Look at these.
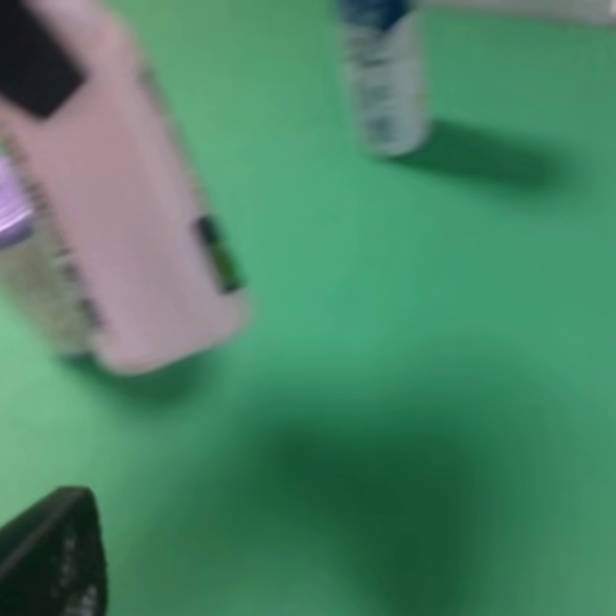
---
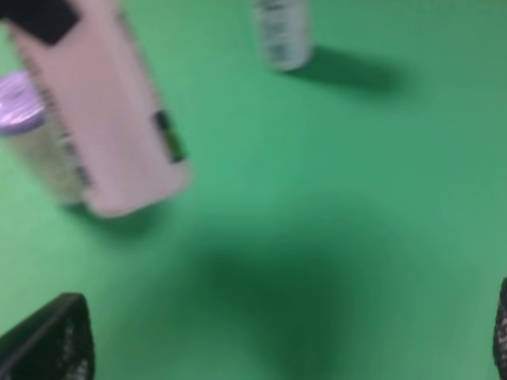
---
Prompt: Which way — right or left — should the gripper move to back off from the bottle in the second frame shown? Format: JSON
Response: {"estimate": "right"}

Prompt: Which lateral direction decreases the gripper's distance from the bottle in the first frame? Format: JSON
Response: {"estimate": "left"}

